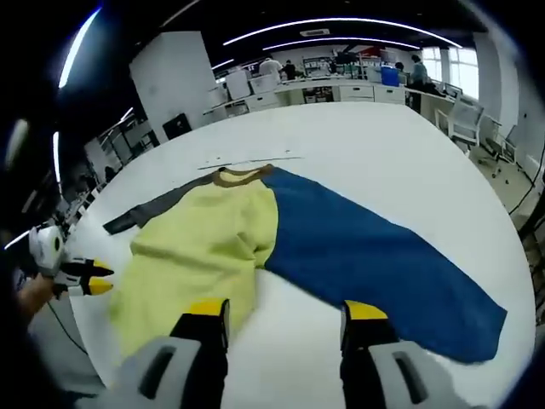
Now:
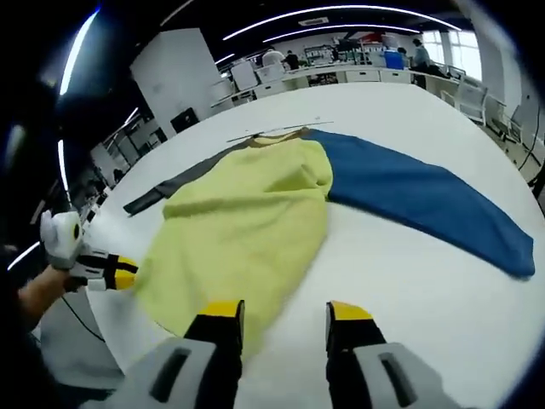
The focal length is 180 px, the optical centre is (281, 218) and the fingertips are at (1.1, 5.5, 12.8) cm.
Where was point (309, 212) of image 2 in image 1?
[237, 287]
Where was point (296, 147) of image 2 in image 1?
[250, 197]
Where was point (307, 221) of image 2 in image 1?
[235, 295]
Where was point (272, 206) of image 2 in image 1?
[210, 272]
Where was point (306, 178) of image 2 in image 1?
[243, 248]
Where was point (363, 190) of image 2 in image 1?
[305, 262]
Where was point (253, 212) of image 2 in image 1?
[197, 272]
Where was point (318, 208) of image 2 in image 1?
[247, 284]
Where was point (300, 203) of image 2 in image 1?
[231, 276]
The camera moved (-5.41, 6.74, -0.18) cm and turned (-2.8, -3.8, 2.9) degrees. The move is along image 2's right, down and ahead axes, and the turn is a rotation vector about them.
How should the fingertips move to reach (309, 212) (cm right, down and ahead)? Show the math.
In image 1: (237, 287)
Lens distortion: small
Corrected for the turn = (237, 287) rotated by (2.8, 3.8, -2.9) degrees = (253, 278)
Disparity in y = 278 - 212 = 66 px
Pixels from centre = 278 - 218 = 60 px
Depth = (focal length * move down - pixels from centre * move ahead) / disparity = (180 * 6.74 - 60 * (-0.18)) / 66 = (1213.2 - (-10.8)) / 66 = 1224 / 66 = 18.5 cm
Right of the camera = (x - centre x) * depth / focal length = (309 - 281) * 18.5 / 180 = 2.9 cm
Down from the camera = (y - centre y) * depth / focal length = (212 - 218) * 18.5 / 180 = -0.6 cm
Offset = (right, down, depth) - fingertips = (2.9, -0.6, 18.5) - (1.1, 5.5, 12.8) = (1.8, -6.1, 5.7) cm
Is that point where the fingertips would close? no
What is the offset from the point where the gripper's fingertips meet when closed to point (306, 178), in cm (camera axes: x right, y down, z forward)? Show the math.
In image 1: (243, 248)
Lens distortion: small
Corrected for the turn = (243, 248) rotated by (2.8, 3.8, -2.9) degrees = (257, 240)
Disparity in y = 240 - 178 = 62 px
Pixels from centre = 240 - 218 = 22 px
Depth = (focal length * move down - pixels from centre * move ahead) / disparity = (180 * 6.74 - 22 * (-0.18)) / 62 = (1213.2 - (-3.96)) / 62 = 1217.16 / 62 = 19.6 cm
Right of the camera: about 2.7 cm
Down from the camera: about -4.5 cm
Offset = (right, down, depth) - fingertips = (2.7, -4.5, 19.6) - (1.1, 5.5, 12.8) = (1.6, -10.0, 6.8) cm
Is that point where the fingertips would close? no
